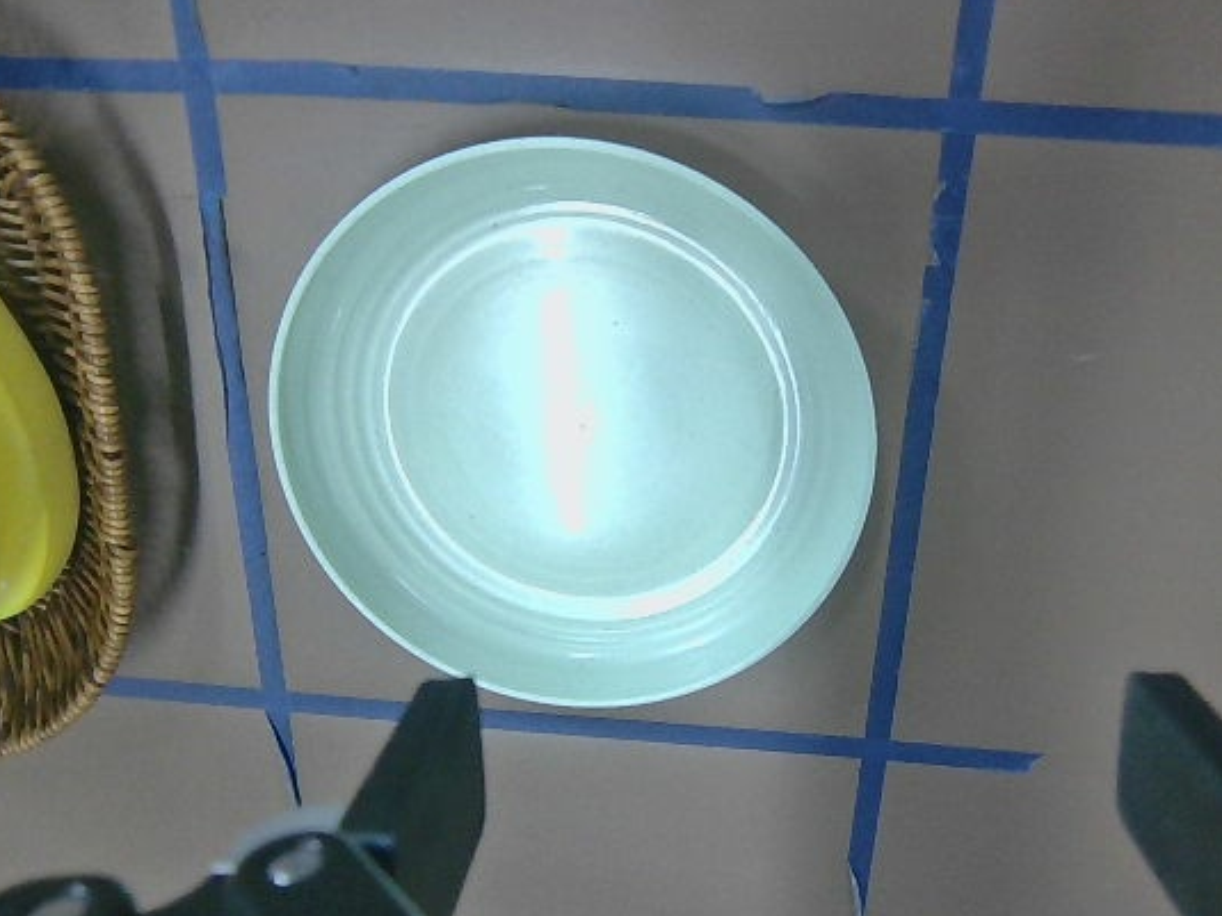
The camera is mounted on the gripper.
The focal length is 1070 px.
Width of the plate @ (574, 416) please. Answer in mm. 196 mm
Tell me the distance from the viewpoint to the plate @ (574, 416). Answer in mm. 362 mm
